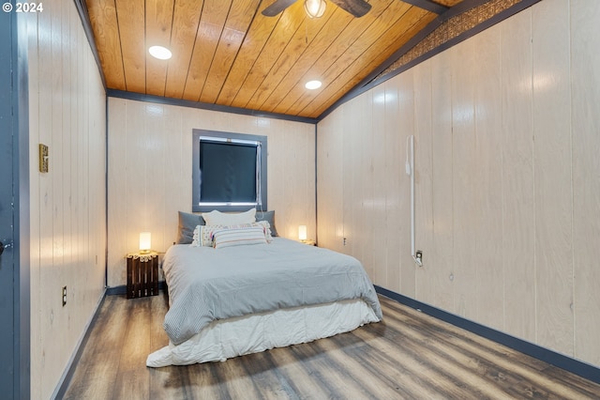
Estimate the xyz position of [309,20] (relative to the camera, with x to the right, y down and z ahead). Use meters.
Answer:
(0.09, -1.58, 2.56)

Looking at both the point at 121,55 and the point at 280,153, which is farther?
the point at 280,153

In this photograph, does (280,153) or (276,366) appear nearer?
(276,366)

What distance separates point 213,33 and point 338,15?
1.12 metres

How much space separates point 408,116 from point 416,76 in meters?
0.39

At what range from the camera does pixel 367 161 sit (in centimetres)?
362

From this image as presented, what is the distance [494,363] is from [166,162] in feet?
12.7

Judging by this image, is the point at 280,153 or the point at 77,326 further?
the point at 280,153

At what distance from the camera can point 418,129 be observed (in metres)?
2.91

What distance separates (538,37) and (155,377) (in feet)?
11.1

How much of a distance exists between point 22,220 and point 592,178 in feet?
9.41

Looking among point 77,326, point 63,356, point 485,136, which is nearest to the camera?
point 63,356

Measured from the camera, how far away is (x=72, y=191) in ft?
6.09

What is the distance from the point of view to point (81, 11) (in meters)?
2.07

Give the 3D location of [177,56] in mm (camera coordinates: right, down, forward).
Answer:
(-1224, -1430, 2914)

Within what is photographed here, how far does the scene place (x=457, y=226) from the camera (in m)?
2.55

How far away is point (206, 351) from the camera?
1975mm

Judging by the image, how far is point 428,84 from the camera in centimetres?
280

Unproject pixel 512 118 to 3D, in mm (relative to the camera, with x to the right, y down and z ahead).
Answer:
(1568, -599, 2150)

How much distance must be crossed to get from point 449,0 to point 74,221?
132 inches

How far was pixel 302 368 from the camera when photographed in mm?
1922

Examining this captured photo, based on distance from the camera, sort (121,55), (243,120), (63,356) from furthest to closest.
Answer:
(243,120) > (121,55) > (63,356)

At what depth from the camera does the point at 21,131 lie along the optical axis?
1.07 m
